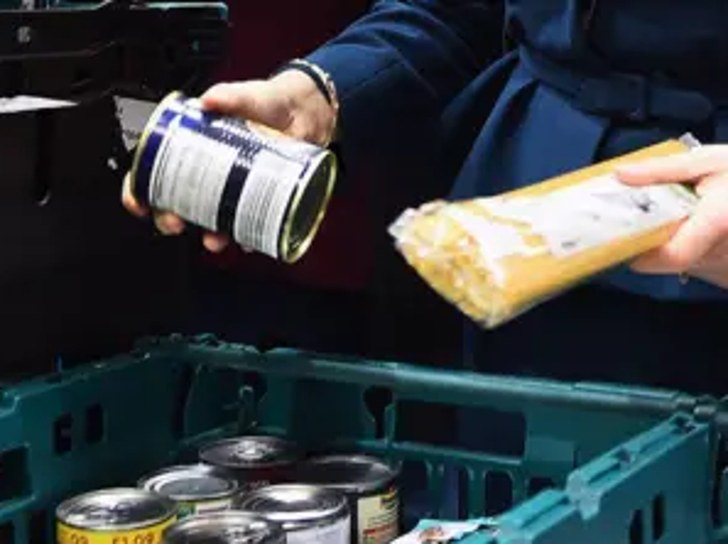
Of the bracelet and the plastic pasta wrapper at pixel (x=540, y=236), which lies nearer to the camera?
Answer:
the plastic pasta wrapper
